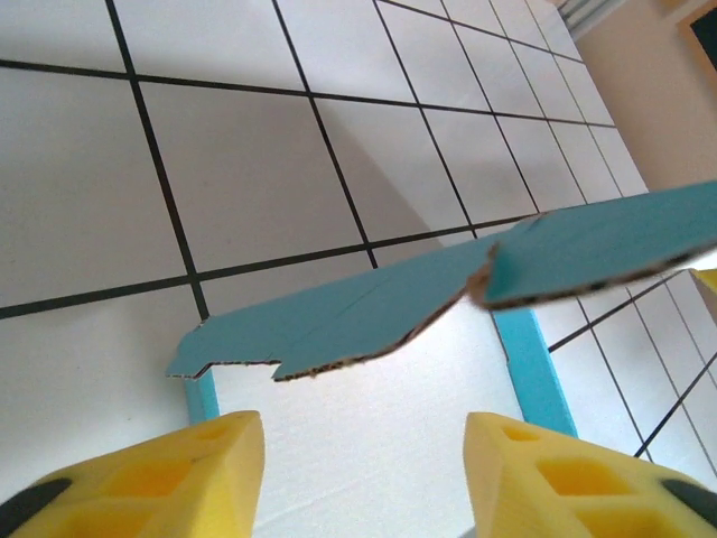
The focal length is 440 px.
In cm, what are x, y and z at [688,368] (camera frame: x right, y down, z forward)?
(33.7, 9.8, 44.5)

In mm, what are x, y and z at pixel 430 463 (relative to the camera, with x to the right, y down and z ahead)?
(38, 97, 223)

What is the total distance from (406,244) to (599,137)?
0.398 m

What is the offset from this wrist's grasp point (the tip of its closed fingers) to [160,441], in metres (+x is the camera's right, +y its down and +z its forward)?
(-0.035, -0.005, -0.018)

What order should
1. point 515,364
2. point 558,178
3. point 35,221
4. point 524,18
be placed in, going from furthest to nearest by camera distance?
point 524,18 → point 558,178 → point 515,364 → point 35,221

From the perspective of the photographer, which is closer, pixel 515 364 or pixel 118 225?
pixel 118 225

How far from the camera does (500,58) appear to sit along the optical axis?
0.443 metres

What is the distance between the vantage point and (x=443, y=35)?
1.283 feet

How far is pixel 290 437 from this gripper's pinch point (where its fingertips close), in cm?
10.4

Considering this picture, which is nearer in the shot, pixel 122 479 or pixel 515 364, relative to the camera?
pixel 122 479

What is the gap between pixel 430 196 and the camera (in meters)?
0.300

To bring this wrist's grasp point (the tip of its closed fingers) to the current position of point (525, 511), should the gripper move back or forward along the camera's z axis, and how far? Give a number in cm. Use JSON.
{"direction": "back", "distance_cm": 3.1}

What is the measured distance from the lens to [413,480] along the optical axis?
0.214 meters

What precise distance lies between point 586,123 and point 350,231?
41.9cm

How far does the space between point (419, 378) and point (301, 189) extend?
0.119 metres

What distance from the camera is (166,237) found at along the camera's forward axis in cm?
18.6

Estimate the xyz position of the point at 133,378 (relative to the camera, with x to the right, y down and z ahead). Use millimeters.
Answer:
(-81, 39, 161)

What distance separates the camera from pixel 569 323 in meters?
0.344

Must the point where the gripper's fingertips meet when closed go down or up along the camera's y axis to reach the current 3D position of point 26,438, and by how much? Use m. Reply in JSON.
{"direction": "down", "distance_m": 0.018}

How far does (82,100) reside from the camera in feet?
0.609

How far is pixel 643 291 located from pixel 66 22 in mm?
507

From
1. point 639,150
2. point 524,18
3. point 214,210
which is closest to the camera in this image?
point 214,210

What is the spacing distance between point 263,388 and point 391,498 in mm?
80

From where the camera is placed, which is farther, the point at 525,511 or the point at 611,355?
the point at 611,355

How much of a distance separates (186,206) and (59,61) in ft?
0.261

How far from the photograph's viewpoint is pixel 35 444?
139 mm

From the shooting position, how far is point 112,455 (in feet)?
0.231
